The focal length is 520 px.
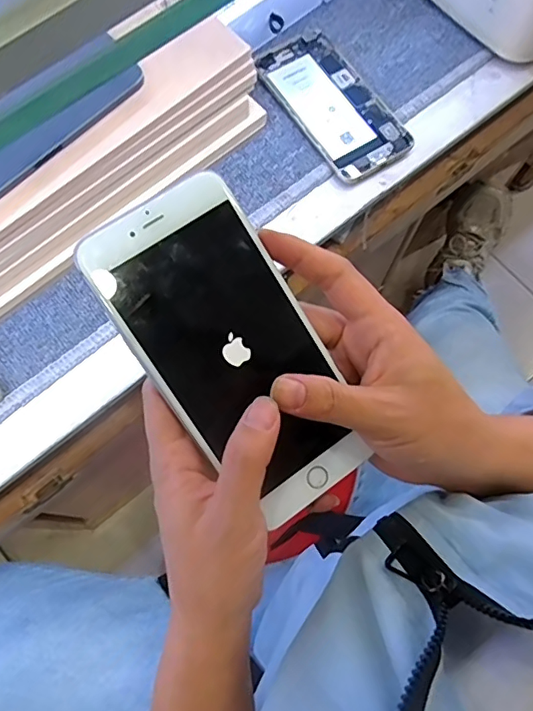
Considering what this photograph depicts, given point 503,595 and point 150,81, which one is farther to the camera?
point 150,81

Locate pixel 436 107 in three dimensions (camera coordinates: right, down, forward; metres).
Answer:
(0.154, -0.225, 0.502)

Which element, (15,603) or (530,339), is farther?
(530,339)

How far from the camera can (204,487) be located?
0.227m

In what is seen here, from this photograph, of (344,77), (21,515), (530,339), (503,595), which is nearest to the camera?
(503,595)

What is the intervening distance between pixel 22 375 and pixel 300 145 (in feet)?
1.010

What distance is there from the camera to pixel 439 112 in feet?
1.640

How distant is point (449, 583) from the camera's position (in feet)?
0.651

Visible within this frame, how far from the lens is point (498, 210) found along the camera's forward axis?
999 mm

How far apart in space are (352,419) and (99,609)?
1.037ft

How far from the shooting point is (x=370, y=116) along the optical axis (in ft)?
1.606

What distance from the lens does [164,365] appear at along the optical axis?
0.230 m

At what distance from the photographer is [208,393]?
0.234 metres

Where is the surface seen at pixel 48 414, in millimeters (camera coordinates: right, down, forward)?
(-172, 46, 401)

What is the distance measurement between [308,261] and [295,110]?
29.8 cm

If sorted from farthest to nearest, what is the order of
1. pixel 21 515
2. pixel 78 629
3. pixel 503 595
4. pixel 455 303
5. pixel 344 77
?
pixel 455 303 > pixel 344 77 > pixel 21 515 > pixel 78 629 > pixel 503 595

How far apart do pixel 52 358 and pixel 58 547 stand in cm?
71.8

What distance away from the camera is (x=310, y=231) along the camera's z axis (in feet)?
1.508

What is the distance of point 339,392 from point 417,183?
0.407 meters

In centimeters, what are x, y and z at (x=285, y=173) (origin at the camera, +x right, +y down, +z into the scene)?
(1.6, -15.8, 47.0)

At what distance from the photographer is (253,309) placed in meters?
0.245

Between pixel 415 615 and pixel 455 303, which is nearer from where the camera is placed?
pixel 415 615

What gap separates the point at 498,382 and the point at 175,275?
0.402m
